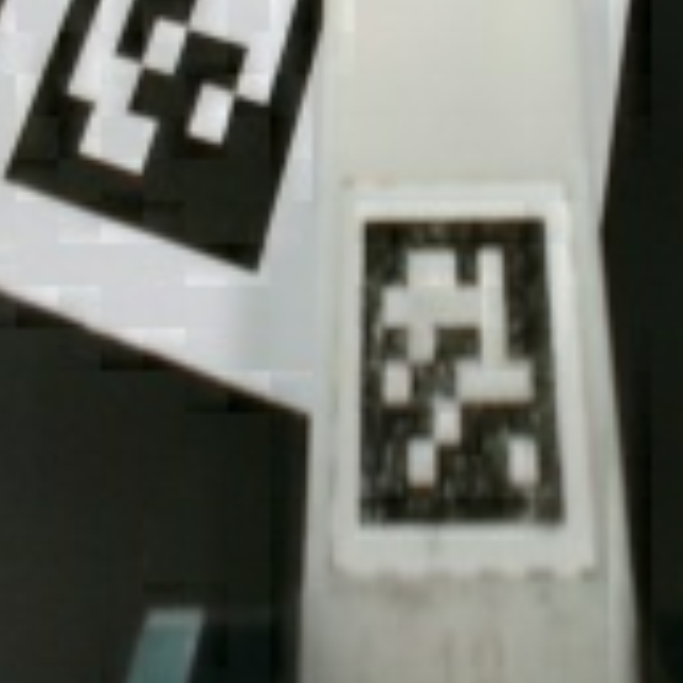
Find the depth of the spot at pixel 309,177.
5.4 inches
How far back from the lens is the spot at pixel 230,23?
5.9 inches
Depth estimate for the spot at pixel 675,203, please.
4.8 inches
